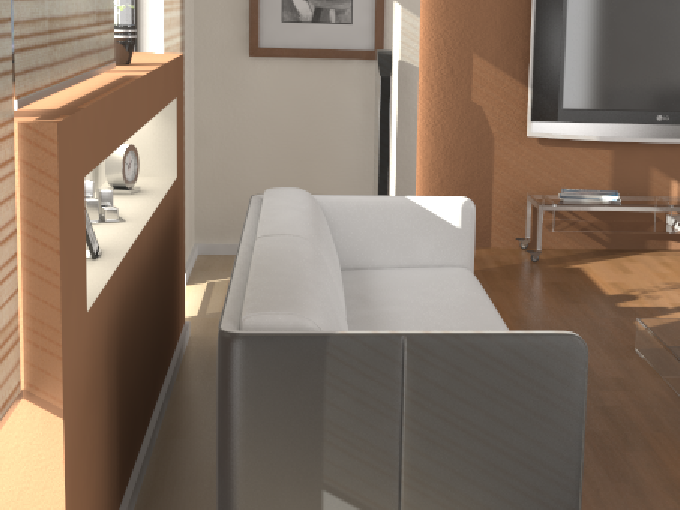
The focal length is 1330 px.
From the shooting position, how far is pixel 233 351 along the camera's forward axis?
3252mm

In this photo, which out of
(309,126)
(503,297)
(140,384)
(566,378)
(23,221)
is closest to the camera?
(23,221)

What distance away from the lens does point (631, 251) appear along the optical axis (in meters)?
7.82

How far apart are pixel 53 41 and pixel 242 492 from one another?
116cm

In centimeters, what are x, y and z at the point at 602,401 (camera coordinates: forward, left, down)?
(491, -98, 55)

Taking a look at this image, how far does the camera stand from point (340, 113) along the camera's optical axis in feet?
24.4

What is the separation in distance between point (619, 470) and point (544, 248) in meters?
3.76

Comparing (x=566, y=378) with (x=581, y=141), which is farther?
(x=581, y=141)

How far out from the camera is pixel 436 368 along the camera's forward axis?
129 inches

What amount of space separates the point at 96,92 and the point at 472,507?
143 centimetres

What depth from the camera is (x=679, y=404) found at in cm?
487

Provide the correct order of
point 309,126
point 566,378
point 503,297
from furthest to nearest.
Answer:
point 309,126 > point 503,297 > point 566,378

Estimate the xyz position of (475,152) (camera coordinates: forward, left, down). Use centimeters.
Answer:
(774, -79, -60)

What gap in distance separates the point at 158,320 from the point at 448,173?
3382 millimetres

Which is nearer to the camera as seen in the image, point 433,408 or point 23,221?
point 23,221

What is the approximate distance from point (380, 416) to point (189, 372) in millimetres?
2085

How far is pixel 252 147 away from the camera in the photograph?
24.5ft

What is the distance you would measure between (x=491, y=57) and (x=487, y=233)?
1.03m

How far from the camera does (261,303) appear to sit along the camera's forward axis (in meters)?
3.37

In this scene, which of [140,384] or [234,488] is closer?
[234,488]

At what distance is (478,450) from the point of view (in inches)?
130

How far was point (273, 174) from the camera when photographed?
7486mm

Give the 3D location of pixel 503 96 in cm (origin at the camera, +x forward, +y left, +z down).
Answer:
(768, -95, -92)
